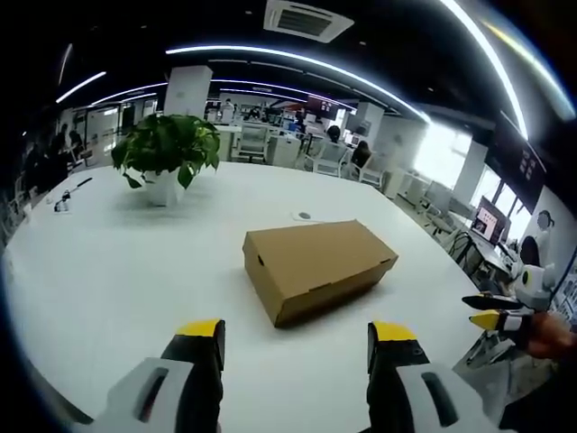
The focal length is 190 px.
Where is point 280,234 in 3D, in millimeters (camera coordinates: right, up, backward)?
(-31, 0, -353)

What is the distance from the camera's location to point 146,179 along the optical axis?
39.8cm

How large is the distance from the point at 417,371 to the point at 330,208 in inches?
27.80

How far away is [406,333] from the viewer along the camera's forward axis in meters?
0.084

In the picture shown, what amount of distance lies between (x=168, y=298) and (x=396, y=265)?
0.589 meters

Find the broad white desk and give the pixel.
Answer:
(108, 271)

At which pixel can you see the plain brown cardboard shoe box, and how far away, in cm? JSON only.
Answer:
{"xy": [318, 269], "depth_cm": 29.9}

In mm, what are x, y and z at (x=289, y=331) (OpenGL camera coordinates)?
(-12, -161, -290)

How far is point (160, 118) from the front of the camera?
338mm

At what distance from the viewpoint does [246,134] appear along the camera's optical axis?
8.998 feet

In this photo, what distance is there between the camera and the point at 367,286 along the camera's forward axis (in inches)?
15.76

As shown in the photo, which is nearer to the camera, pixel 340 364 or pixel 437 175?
pixel 340 364

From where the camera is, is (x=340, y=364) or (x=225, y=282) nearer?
(x=340, y=364)

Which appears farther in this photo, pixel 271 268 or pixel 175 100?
pixel 175 100

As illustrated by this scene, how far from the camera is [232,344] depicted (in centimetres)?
24.5

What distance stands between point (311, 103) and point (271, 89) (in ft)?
11.880

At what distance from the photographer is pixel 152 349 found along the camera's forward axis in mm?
186

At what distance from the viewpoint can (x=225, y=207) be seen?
0.571m

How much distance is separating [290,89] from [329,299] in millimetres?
6539
